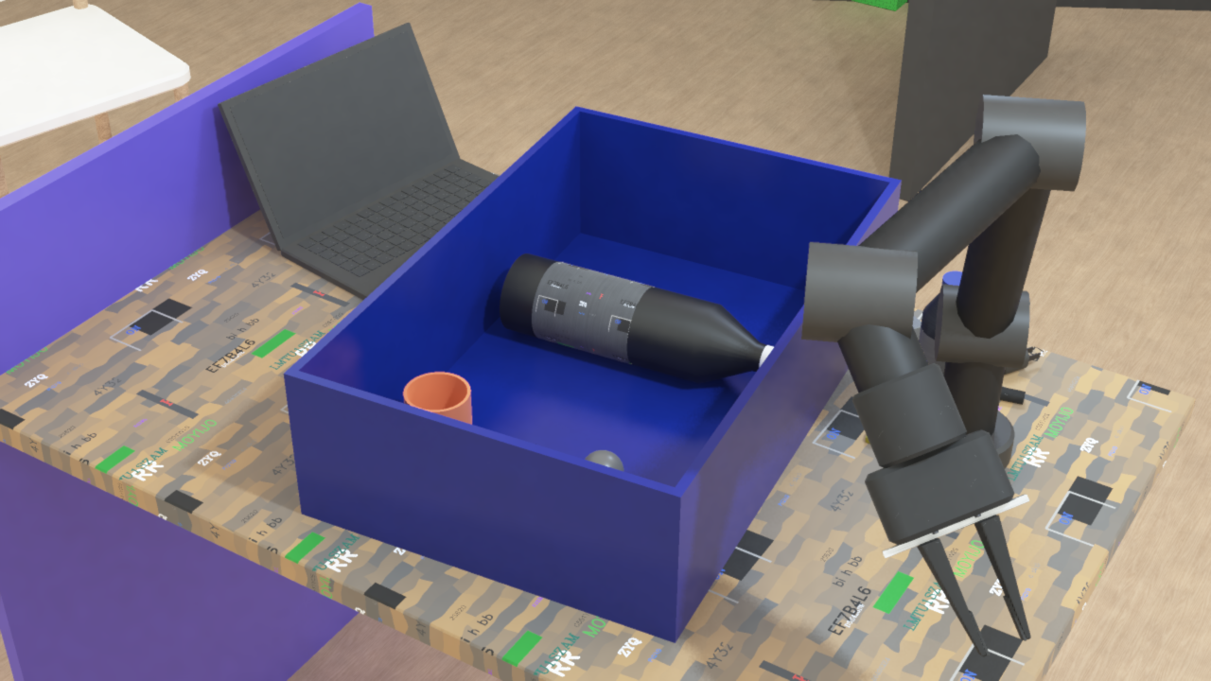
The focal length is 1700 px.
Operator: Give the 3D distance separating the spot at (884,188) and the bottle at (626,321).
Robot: About 0.3 m
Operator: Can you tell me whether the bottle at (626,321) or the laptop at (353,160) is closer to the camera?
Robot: The bottle
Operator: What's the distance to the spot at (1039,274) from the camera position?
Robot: About 3.5 m
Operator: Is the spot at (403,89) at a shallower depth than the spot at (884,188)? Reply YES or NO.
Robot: NO
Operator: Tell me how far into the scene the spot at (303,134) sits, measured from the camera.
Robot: About 2.1 m
